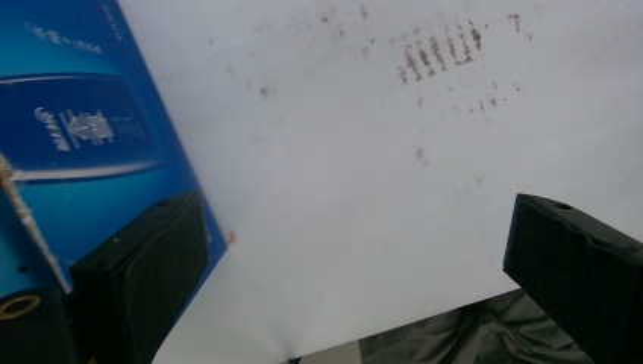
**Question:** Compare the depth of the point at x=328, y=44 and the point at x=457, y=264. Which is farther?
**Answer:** the point at x=457, y=264

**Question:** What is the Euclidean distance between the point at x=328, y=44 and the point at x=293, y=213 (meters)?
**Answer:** approx. 0.148 m

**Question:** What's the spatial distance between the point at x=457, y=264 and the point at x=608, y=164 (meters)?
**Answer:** approx. 0.161 m

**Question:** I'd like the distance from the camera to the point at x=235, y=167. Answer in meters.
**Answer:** approx. 0.291 m

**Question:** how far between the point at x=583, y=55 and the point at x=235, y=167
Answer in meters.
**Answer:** approx. 0.309 m

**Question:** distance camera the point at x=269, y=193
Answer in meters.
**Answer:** approx. 0.297 m

